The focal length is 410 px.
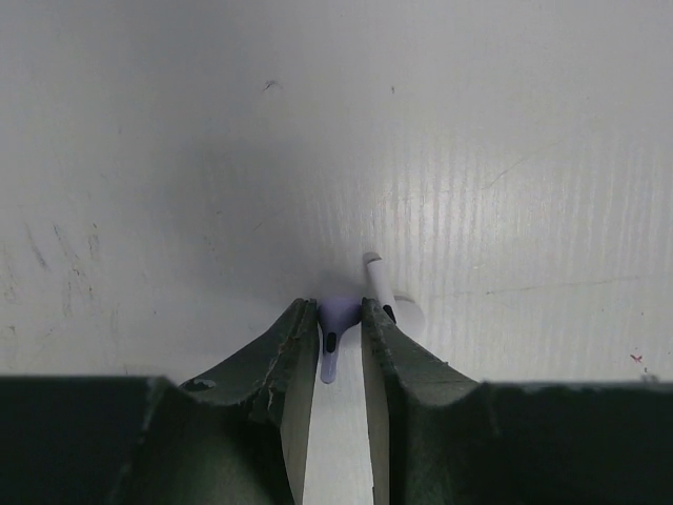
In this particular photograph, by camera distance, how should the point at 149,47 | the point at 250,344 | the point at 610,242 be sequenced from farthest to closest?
the point at 610,242 → the point at 149,47 → the point at 250,344

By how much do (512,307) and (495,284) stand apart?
0.039ft

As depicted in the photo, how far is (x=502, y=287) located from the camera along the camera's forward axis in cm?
15.2

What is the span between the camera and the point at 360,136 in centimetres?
13.5

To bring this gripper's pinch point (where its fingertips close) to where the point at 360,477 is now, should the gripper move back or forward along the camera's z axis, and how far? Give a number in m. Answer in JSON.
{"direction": "forward", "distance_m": 0.022}

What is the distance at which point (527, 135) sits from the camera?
5.43 inches

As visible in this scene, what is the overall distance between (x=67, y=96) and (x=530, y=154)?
0.496ft

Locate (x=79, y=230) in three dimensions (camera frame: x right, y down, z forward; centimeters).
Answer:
(-8.7, -0.9, 13.8)

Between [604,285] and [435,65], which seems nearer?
[435,65]

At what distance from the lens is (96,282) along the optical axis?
14.3cm

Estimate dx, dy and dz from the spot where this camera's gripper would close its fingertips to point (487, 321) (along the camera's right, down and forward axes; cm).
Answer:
(5.7, 0.6, 0.6)

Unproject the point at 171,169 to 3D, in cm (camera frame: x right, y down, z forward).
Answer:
(-5.4, -2.8, 13.5)

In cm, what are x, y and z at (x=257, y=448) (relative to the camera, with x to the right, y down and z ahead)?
(-1.1, 2.6, 5.5)

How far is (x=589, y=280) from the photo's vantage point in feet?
0.503

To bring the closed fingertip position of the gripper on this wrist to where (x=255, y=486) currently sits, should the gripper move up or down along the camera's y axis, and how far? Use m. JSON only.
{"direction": "down", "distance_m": 0.018}

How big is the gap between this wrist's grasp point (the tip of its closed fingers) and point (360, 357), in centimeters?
2.3

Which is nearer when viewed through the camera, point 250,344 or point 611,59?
point 250,344

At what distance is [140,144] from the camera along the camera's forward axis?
132 mm

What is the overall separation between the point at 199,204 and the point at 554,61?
12.6 centimetres

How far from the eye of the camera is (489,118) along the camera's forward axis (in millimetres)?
136

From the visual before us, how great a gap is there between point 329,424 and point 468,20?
0.498ft

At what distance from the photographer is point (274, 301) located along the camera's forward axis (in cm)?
14.9

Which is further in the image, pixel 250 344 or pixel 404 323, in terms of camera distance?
pixel 404 323

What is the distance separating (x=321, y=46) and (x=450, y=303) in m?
0.098

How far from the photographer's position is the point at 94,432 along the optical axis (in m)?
0.031

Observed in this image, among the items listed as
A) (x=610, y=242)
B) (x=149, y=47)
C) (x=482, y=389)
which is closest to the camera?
(x=482, y=389)

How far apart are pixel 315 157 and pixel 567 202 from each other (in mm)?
90
